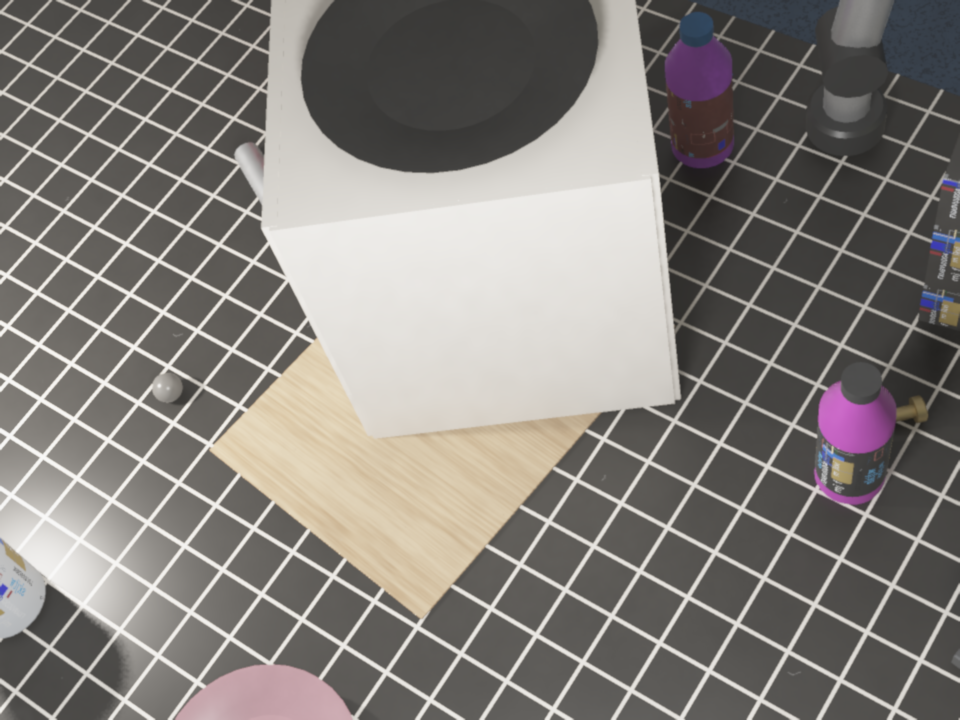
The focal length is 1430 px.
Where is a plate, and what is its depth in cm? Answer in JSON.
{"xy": [445, 77], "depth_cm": 107.0}
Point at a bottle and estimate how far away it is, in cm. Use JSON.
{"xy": [700, 94], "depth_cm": 131.1}
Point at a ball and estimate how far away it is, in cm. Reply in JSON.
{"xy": [167, 387], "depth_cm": 134.9}
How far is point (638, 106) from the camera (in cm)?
103.0
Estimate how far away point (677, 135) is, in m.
1.38
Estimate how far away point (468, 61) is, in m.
1.07
